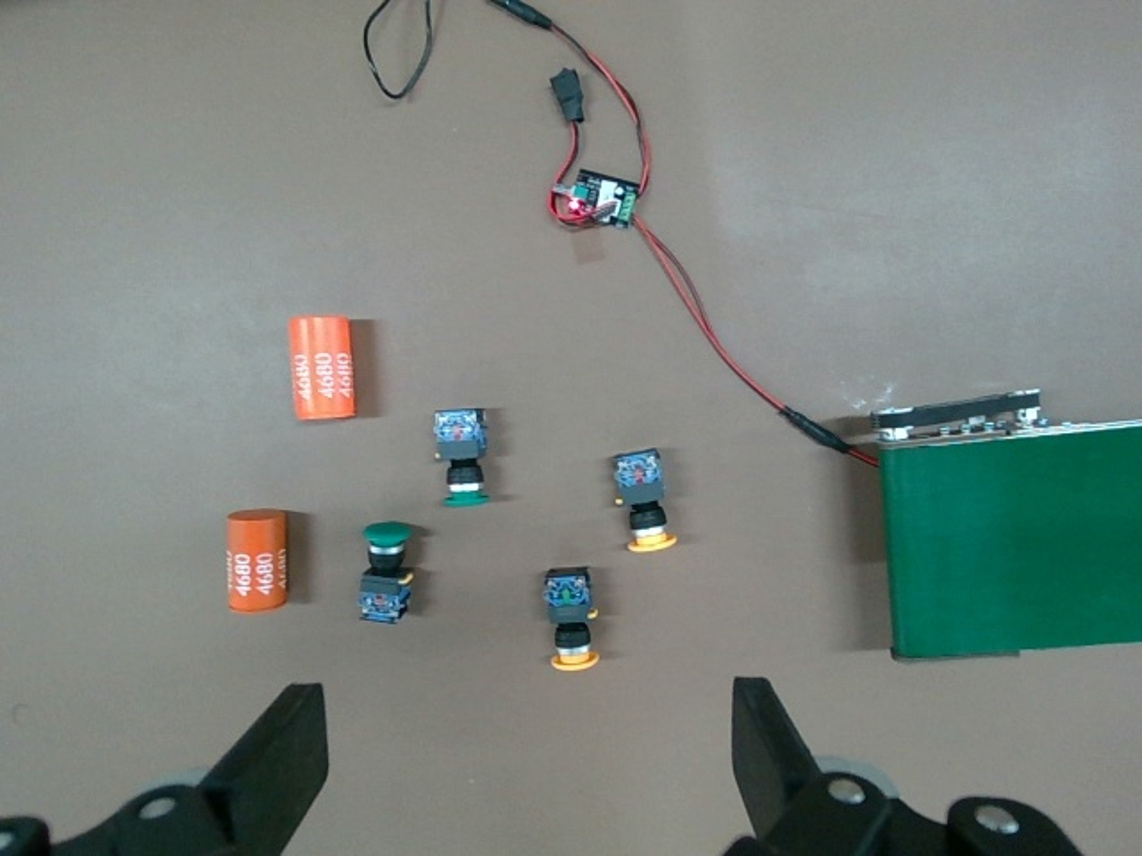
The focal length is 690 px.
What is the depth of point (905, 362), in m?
0.528
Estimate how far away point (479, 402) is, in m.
0.570
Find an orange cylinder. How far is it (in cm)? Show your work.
Location: (256, 530)
Edge pixels: (256, 509), (256, 610)
Apparent size = 610 - 509 = 101 px
Real size: about 8.4 cm
Distance = focal length * real size / apparent size = 690 * 8.4 / 101 = 57.4 cm
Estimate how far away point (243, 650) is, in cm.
61.8
